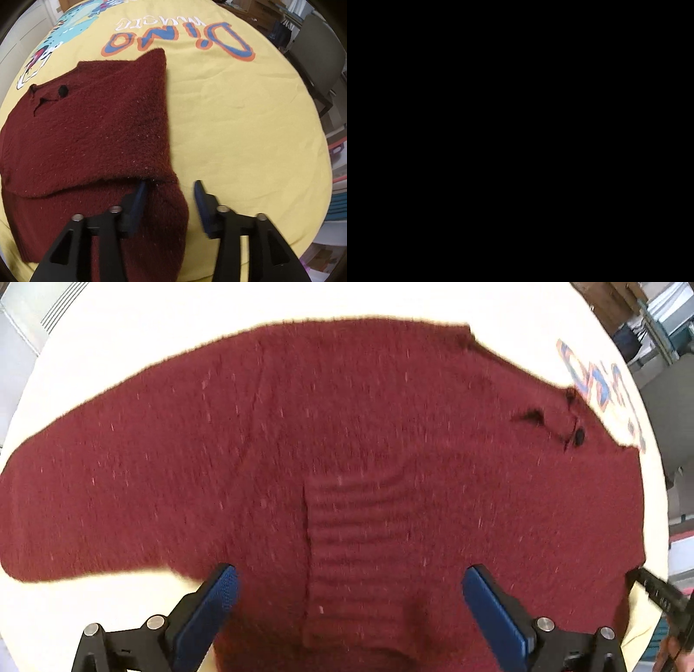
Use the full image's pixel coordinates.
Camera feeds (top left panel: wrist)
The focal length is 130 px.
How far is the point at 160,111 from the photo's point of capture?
0.459ft

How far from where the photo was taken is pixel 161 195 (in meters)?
0.13

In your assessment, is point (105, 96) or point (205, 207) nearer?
point (205, 207)

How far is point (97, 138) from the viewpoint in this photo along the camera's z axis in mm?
131

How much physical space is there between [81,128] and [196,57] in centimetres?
21.5

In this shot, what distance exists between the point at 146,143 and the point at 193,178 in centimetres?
6.5

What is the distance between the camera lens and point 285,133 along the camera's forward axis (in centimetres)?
16.3

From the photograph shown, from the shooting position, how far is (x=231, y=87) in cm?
17.9

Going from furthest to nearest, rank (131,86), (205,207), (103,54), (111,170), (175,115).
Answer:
1. (103,54)
2. (175,115)
3. (131,86)
4. (111,170)
5. (205,207)

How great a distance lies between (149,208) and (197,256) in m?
0.09

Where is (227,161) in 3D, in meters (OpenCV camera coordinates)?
(0.068, 0.017, 0.151)

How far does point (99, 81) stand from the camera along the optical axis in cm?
15.7

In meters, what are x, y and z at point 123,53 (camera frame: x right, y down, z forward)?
(-0.092, -0.184, 0.201)

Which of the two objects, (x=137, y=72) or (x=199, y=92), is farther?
(x=199, y=92)

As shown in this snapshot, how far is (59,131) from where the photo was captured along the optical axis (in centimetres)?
14.0

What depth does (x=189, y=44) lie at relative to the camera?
0.666ft

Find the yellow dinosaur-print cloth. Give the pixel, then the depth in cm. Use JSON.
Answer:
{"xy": [238, 121], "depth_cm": 16.4}

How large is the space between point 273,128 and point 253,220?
0.539ft
